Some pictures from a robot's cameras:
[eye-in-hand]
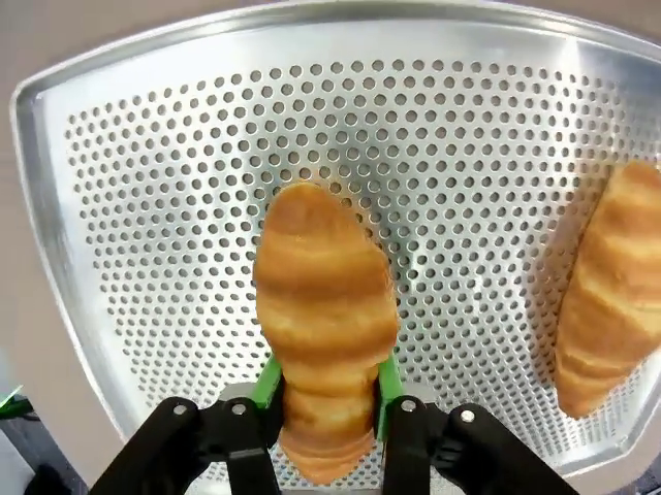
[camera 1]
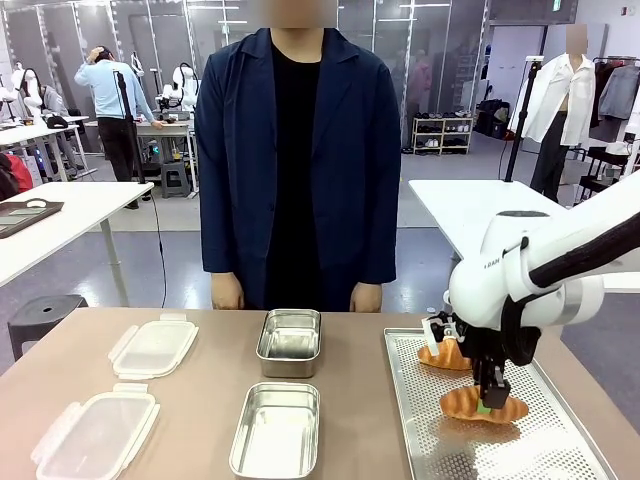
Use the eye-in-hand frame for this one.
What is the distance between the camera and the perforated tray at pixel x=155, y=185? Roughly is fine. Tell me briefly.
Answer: It's 154 mm away.
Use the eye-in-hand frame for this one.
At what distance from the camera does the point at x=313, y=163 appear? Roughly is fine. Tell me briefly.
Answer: About 150 mm from the camera.
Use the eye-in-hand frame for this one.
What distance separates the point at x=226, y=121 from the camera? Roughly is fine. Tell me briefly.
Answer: It's roughly 144 mm from the lens.
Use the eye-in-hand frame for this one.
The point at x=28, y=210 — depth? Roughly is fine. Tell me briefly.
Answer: It's about 149 mm away.
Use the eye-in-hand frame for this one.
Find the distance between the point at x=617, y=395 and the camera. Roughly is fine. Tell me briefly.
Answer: It's about 199 mm away.
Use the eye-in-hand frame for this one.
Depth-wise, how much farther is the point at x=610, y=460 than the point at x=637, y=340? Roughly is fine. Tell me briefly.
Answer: by 92 mm
